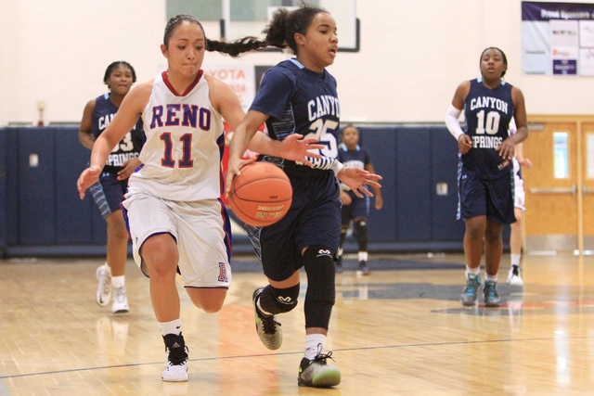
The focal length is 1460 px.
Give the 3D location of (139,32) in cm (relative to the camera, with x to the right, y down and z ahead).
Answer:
(-265, -278, 2452)

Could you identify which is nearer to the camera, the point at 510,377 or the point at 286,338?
the point at 510,377

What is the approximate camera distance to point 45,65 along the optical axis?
79.3ft

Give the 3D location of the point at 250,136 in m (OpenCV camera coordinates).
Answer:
(-0.22, -0.29, 6.85)

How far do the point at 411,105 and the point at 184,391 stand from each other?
774 inches

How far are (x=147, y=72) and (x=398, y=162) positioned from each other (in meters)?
4.56

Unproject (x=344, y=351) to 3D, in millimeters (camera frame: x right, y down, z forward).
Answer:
(268, 865, 8180)

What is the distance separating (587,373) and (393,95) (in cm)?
1905

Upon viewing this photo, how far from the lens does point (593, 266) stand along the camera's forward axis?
2013 cm

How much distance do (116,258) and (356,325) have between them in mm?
2329

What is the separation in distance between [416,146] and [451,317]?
1446cm

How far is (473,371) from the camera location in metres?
6.99

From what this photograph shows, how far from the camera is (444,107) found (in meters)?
25.9

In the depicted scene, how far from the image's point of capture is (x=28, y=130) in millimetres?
23707

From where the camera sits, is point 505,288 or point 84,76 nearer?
point 505,288

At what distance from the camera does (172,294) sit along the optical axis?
6.90 m

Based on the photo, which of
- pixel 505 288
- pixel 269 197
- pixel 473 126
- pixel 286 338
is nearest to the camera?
pixel 269 197

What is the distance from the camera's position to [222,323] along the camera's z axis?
10.6m

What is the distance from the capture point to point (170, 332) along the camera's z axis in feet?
22.8

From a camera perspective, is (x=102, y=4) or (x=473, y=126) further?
(x=102, y=4)

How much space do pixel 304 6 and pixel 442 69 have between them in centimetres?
1857

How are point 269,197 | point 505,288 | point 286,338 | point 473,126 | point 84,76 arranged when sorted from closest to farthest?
point 269,197
point 286,338
point 473,126
point 505,288
point 84,76

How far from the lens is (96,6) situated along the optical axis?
80.2ft
